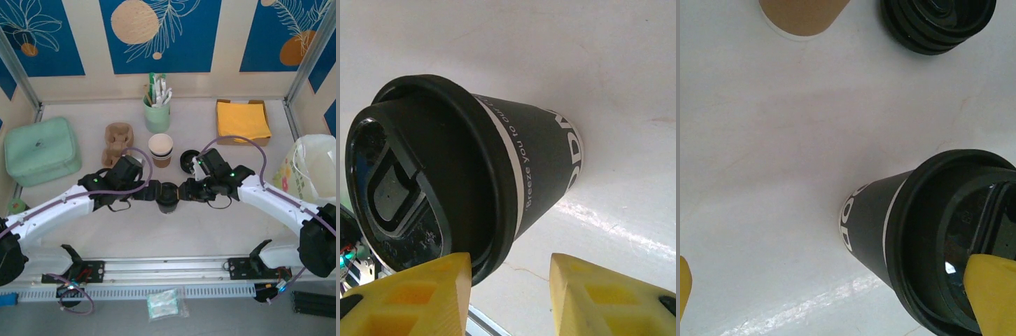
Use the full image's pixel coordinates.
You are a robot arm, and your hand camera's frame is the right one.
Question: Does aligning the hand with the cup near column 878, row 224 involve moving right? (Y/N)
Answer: Y

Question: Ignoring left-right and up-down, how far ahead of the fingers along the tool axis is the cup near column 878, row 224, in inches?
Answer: 1.7 inches

